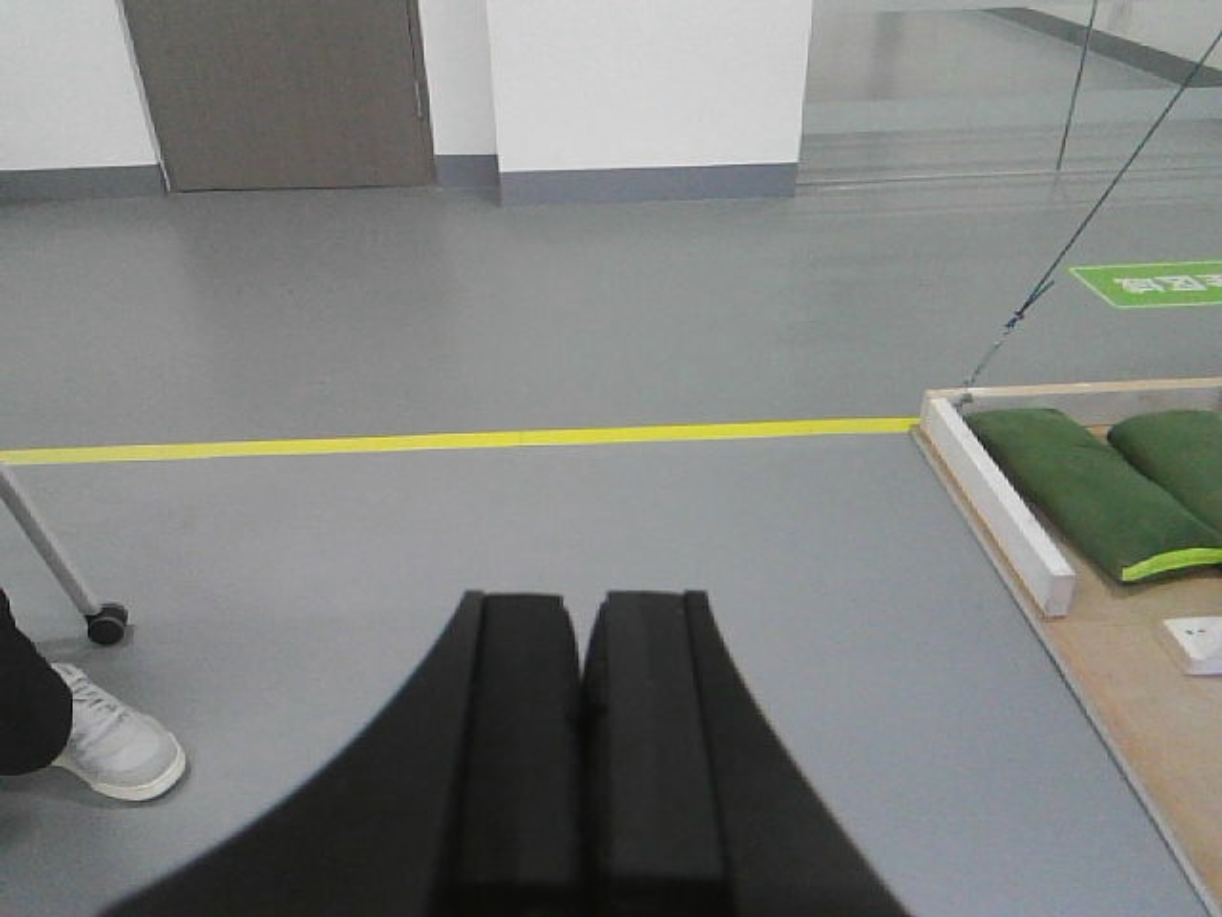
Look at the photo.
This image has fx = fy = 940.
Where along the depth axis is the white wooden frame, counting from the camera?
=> Roughly 53.4in from the viewpoint.
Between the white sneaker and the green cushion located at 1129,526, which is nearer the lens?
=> The white sneaker is closer.
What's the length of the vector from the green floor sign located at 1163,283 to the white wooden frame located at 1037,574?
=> Just about 54.6in.
